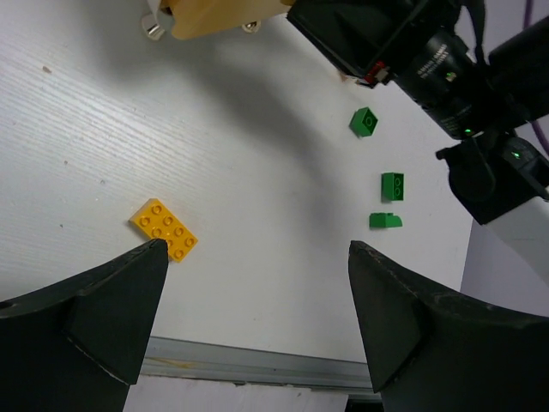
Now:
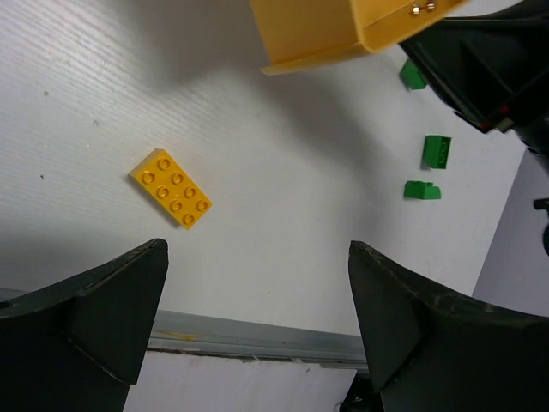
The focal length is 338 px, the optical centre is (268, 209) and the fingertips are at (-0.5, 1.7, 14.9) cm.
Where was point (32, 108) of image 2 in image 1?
[55, 174]
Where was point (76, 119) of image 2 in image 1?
[88, 180]
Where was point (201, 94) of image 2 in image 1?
[183, 154]
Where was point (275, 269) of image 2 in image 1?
[259, 298]
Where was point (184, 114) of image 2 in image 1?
[171, 170]
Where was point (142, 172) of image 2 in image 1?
[140, 217]
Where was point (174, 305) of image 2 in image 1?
[170, 333]
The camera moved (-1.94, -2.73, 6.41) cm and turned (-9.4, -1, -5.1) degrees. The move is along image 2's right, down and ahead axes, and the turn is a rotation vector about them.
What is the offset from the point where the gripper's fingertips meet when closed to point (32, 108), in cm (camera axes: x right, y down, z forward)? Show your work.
Same point in image 1: (55, 174)
Lens distortion: small
With the camera's turn undone = (55, 174) rotated by (9.4, 1, 5.1) degrees = (62, 98)
Parallax in x = 62 - 32 = 30 px
Pixels from centre = 62 - 268 = -206 px
Depth = (focal length × move right - pixels from centre × move ahead) / parallax = (338 × (-1.94) - (-206) × 6.41) / 30 = (-655.72 - (-1320.46)) / 30 = 664.74 / 30 = 22.2 cm
Right of the camera ≈ -15.8 cm
Down from the camera ≈ -6.7 cm
Offset = (right, down, depth) - fingertips = (-15.8, -6.7, 22.2) - (-0.5, 1.7, 14.9) = (-15.3, -8.4, 7.3) cm
Would closing now pinch that exact spot? no
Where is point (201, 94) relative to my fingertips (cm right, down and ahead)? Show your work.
Same point in image 1: (183, 154)
Lens distortion: small
With the camera's turn undone = (183, 154) rotated by (9.4, 1, 5.1) degrees = (194, 88)
Parallax in x = 194 - 201 = -7 px, too small to triangulate
Depth ≈ 28.6 cm
Right of the camera = (x - centre x) × depth / focal length = (201 - 268) × 28.6 / 338 = -5.7 cm
Down from the camera = (y - centre y) × depth / focal length = (94 - 209) × 28.6 / 338 = -9.7 cm
Offset = (right, down, depth) - fingertips = (-5.7, -9.7, 28.6) - (-0.5, 1.7, 14.9) = (-5.2, -11.4, 13.7) cm
Would closing now pinch that exact spot? no
